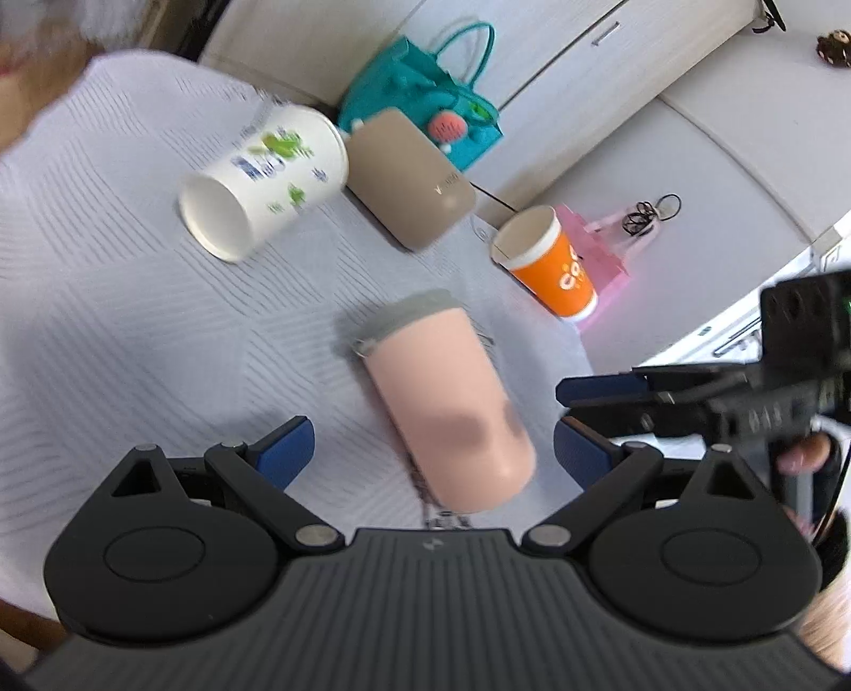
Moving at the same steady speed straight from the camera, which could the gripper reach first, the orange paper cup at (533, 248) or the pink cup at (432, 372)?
the pink cup

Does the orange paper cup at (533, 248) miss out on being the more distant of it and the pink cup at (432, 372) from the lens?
no

